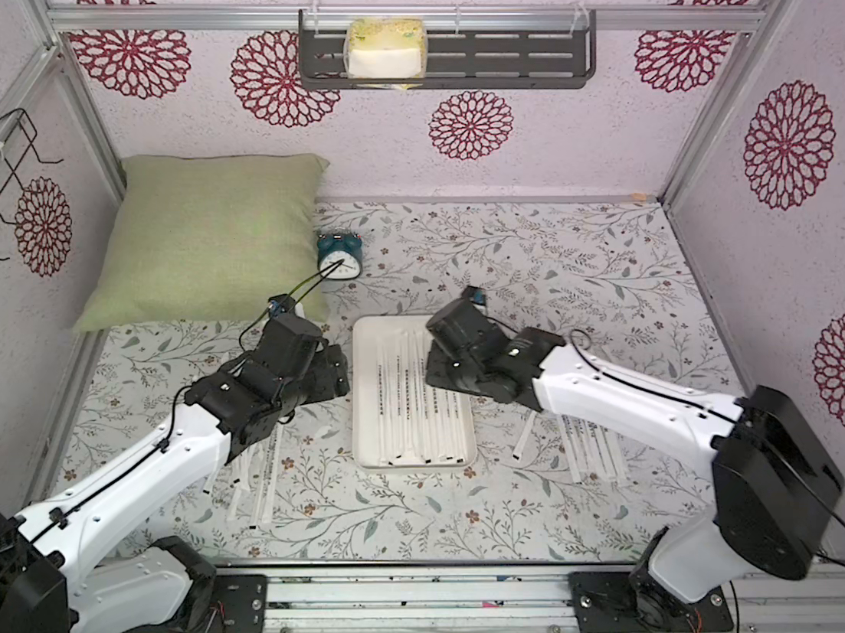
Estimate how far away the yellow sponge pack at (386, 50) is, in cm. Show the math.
Edges: (386, 14), (386, 87)
Real span ≈ 11.9 cm
Span in pixels = 87 − 14 = 73 px
Focal length ≈ 570 px
Distance from the camera = focal length × real span / span in pixels = 570 × 11.9 / 73 = 92.9 cm
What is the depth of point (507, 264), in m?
1.131
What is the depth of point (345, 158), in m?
1.206
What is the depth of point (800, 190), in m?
0.907
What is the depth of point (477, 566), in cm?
78.9
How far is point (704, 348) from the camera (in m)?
1.010
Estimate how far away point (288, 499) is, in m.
0.847
